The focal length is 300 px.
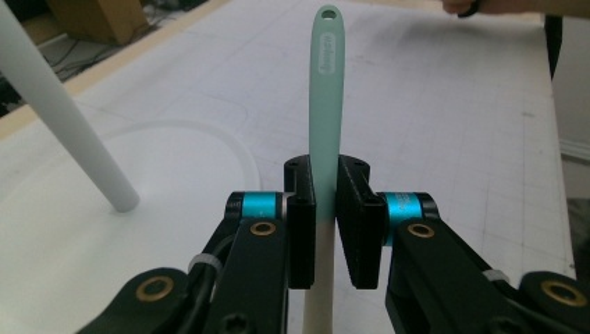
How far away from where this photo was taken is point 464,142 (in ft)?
0.878

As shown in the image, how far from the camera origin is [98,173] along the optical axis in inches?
7.73

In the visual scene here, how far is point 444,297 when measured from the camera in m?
0.051

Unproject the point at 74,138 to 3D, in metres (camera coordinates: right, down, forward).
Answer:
(-0.129, -0.016, 0.176)

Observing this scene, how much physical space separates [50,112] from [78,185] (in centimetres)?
10.1

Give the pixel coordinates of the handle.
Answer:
[324,84]

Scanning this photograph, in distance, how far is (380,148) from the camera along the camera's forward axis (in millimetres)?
269

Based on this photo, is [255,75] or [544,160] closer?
[544,160]

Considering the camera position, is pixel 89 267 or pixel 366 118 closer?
pixel 89 267

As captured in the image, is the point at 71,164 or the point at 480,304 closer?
the point at 480,304

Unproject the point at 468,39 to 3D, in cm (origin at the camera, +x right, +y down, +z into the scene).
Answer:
(23.8, -17.3, 40.8)

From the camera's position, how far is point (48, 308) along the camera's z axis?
0.575ft

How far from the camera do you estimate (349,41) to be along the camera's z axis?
42.6cm

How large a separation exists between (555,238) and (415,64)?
0.801 ft

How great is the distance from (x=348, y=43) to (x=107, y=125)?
12.53 inches

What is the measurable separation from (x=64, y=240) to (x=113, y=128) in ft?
0.466

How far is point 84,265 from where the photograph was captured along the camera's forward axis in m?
0.194

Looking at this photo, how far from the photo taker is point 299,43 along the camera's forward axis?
0.429 metres
